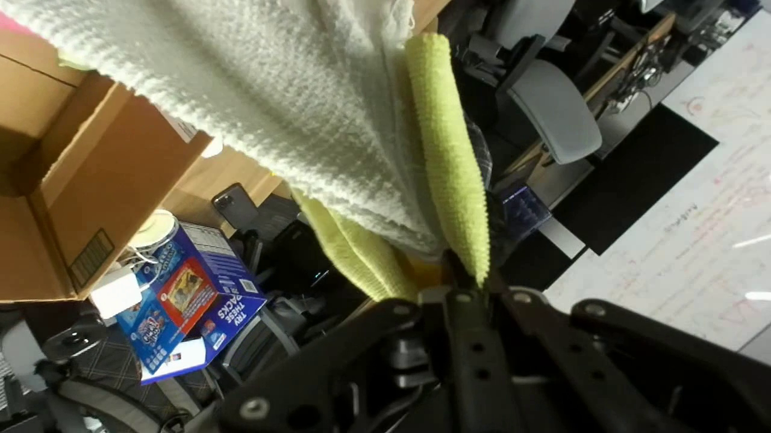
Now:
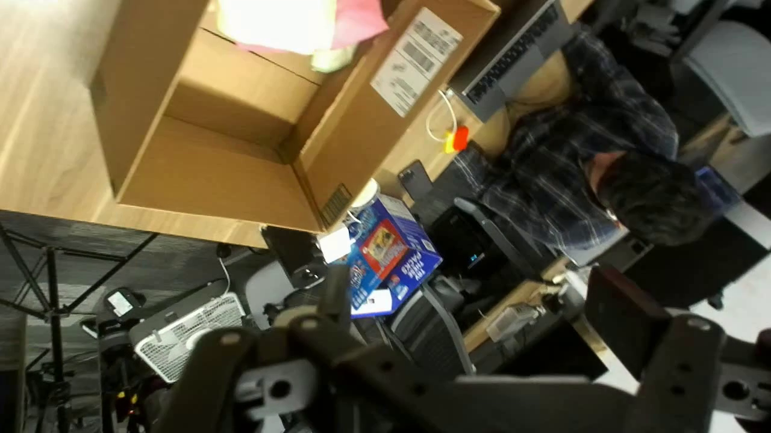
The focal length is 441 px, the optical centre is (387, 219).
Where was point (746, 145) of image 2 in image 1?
[555, 168]
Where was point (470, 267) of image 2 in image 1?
[313, 285]
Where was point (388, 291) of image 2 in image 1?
[200, 340]
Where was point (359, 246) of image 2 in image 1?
[156, 292]
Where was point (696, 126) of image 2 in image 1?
[515, 149]
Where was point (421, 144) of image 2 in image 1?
[240, 164]
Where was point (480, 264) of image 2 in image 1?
[325, 280]
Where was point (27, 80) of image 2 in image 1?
out of view
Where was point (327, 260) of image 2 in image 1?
[105, 316]
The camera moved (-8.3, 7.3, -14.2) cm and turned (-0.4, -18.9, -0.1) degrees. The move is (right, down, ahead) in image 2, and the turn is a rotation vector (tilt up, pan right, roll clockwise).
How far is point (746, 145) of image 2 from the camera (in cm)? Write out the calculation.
Same point in image 1: (555, 168)
Lens distortion: small
Corrected for the turn = (555, 168) rotated by (0.4, 18.9, 0.1) degrees = (754, 154)
Parallax in y = 154 − 145 = 9 px, too small to triangulate
Depth by eye ≈ 238.5 cm
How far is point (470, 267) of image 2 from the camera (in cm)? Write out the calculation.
Same point in image 1: (313, 285)
Lens distortion: small
Corrected for the turn = (313, 285) rotated by (0.4, 18.9, 0.1) degrees = (460, 282)
Parallax in y = 282 − 267 = 15 px
Pixels from centre = 282 − 219 = 63 px
Depth = (focal length × move down − pixels from centre × move ahead) ÷ parallax = (441 × 7.3 − 63 × (-14.2)) ÷ 15 = (3219.3 − (-894.6)) ÷ 15 = 4113.9 ÷ 15 = 274.3 cm
